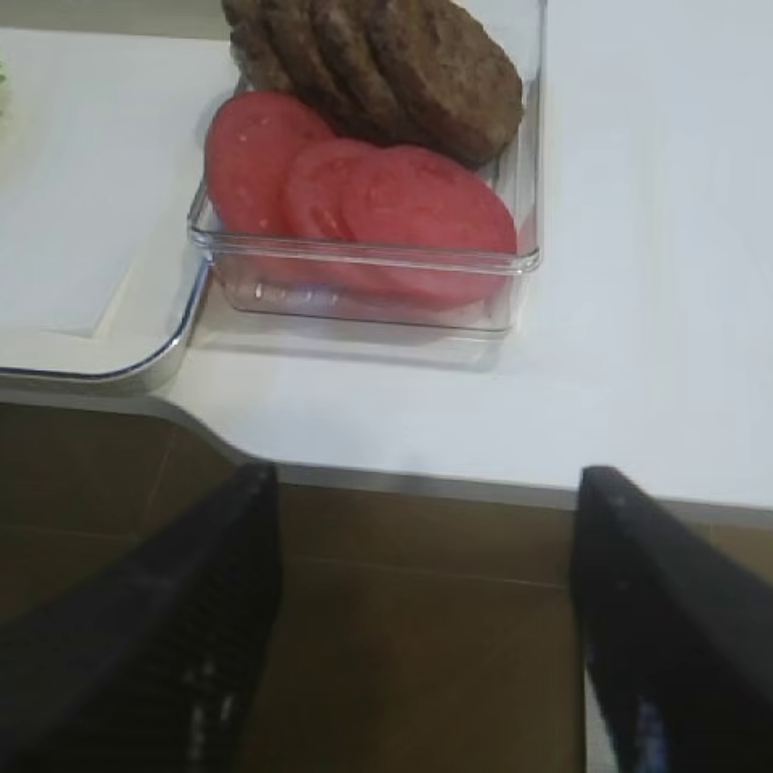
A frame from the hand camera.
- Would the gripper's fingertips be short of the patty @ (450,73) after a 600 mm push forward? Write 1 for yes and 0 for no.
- 0
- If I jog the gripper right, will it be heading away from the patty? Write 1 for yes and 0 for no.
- 0
